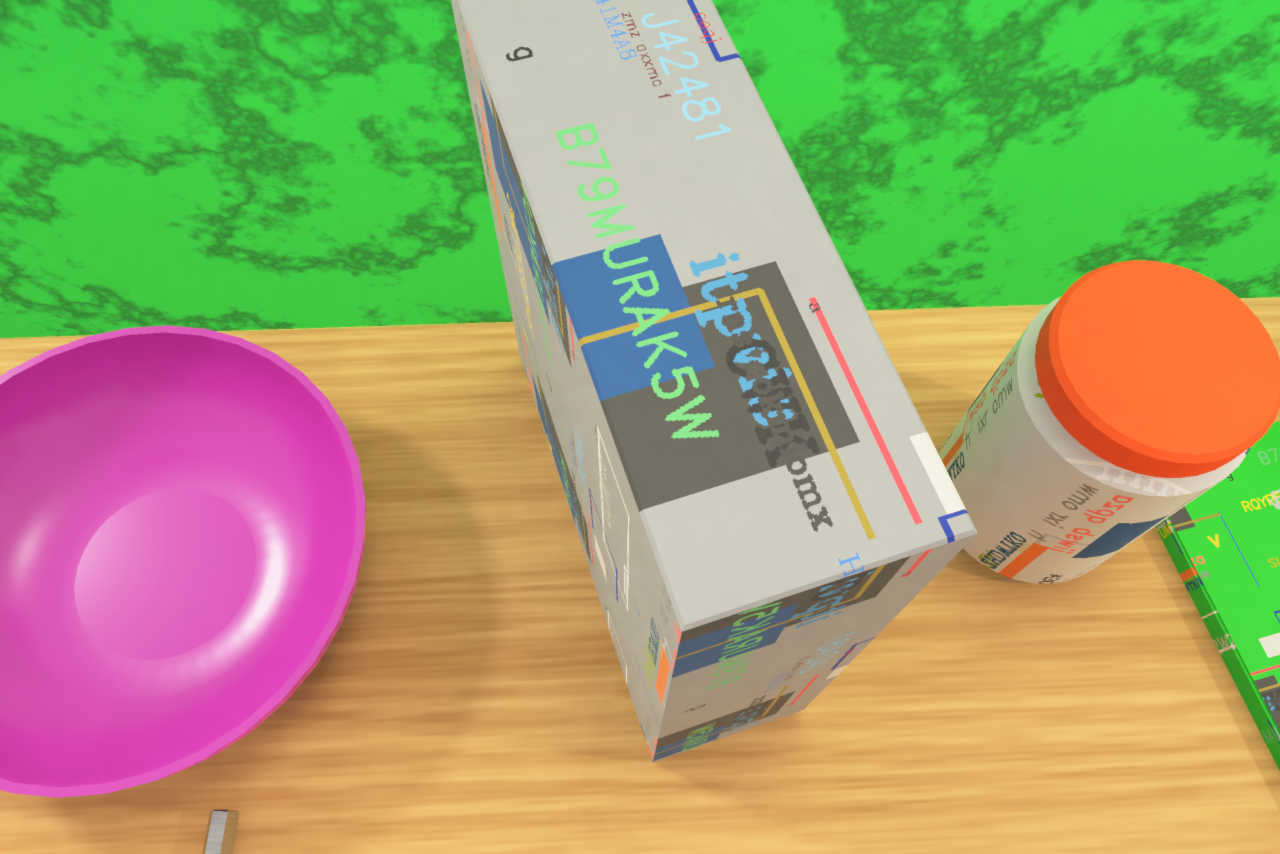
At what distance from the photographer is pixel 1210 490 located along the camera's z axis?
0.392 meters

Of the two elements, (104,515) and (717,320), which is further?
(104,515)

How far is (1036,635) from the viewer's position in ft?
1.236

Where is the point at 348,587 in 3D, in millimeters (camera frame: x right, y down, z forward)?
(-97, 54, 336)

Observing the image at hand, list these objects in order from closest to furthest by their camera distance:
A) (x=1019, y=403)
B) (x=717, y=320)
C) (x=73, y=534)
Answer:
(x=717, y=320), (x=1019, y=403), (x=73, y=534)

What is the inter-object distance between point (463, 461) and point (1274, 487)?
31.8 centimetres

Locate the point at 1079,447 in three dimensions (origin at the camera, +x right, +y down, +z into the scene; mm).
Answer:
(130, 6, 297)

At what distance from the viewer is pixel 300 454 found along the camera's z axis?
0.386 m

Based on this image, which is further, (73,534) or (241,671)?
(73,534)

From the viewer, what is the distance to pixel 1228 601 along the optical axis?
1.225 feet

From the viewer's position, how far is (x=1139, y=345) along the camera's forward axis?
11.56 inches

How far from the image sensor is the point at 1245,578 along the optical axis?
37.7 centimetres

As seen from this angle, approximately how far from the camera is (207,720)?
34.5 centimetres

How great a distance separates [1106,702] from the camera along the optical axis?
36.7cm

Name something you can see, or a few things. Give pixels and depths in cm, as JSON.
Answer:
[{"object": "box", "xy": [697, 363], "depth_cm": 19.8}, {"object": "bowl", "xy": [163, 552], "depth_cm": 38.1}]

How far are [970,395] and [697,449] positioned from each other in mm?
262

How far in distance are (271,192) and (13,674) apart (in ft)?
1.329

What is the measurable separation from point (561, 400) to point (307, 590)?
0.489 feet
